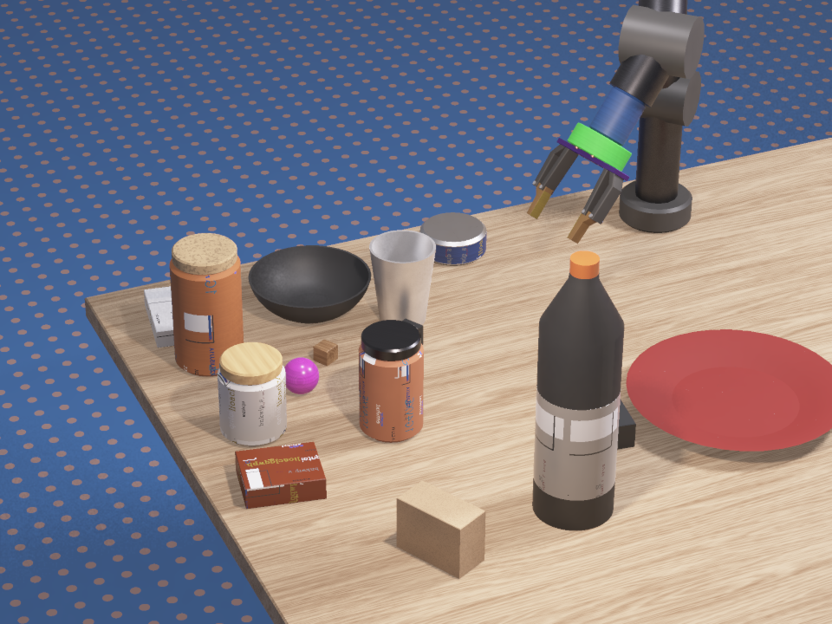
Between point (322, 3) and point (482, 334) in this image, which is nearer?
point (482, 334)

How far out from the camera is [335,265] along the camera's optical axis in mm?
2892

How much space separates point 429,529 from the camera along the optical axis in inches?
94.45

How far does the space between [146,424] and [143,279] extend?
1.553ft

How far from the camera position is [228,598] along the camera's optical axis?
3464mm

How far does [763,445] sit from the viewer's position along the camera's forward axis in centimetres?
257.9

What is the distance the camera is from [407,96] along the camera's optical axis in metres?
4.91

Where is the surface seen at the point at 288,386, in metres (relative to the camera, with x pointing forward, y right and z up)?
(2.678, -0.148, -0.086)

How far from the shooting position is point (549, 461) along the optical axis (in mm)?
2439

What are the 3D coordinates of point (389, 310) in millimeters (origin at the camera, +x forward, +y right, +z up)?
(2800, -32, 2)

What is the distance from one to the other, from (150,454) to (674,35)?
1.49 m

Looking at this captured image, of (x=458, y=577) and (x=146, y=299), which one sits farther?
(x=146, y=299)

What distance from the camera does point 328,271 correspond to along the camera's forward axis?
2.89 meters

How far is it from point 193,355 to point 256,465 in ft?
0.76

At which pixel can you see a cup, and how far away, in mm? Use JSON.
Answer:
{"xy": [402, 274], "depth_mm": 2761}

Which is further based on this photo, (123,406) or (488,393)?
(123,406)

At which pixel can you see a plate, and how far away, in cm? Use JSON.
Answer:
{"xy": [733, 390], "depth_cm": 269.8}

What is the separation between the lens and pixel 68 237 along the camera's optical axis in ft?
14.39

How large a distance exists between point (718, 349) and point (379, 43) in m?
2.50
